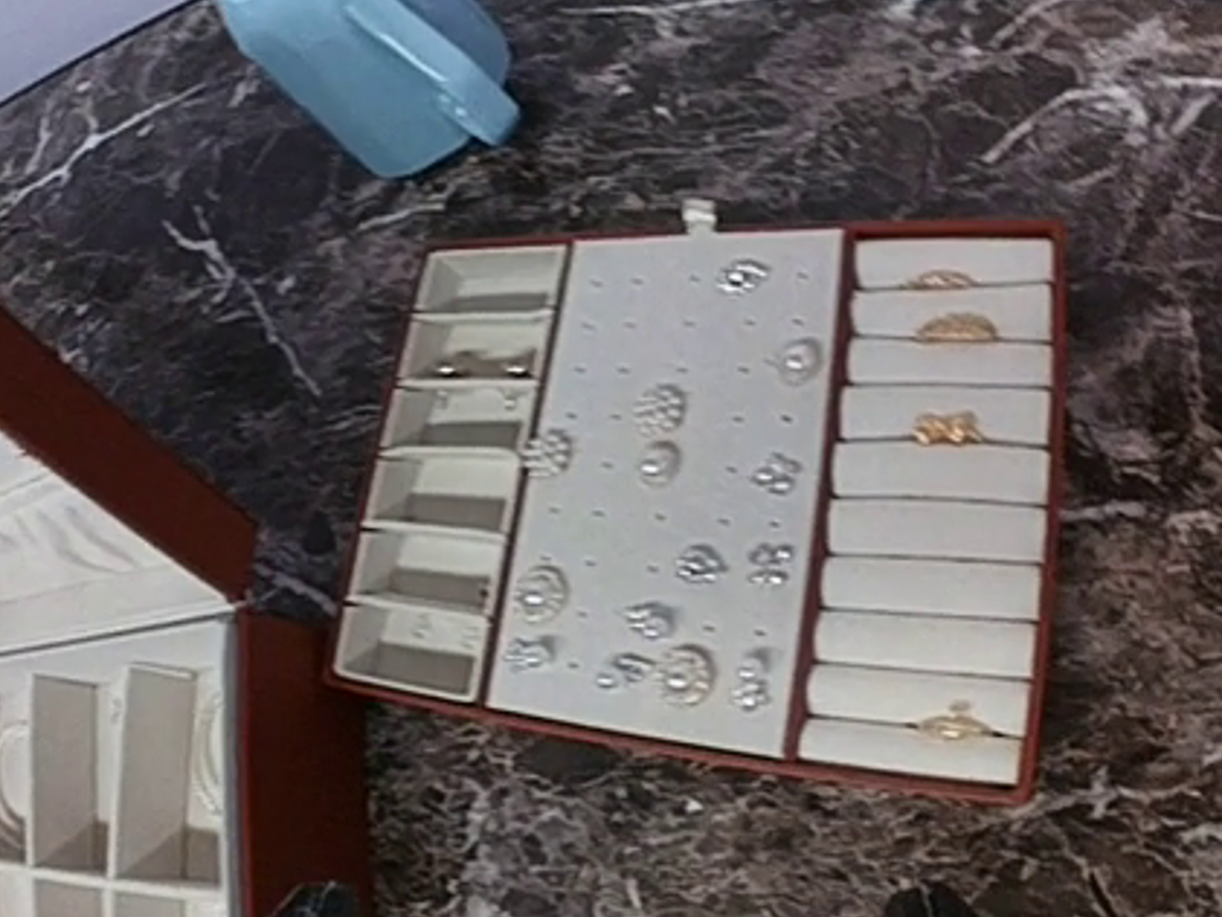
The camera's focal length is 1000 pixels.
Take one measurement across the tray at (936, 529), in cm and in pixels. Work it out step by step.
Actual span ≈ 15.0 cm
Edges: (677, 754), (736, 232)
Apparent span = √((736 - 677)² + (754 - 232)²) = 525 px
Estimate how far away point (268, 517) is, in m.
0.364
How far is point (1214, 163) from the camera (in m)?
0.260
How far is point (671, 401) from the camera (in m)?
0.282
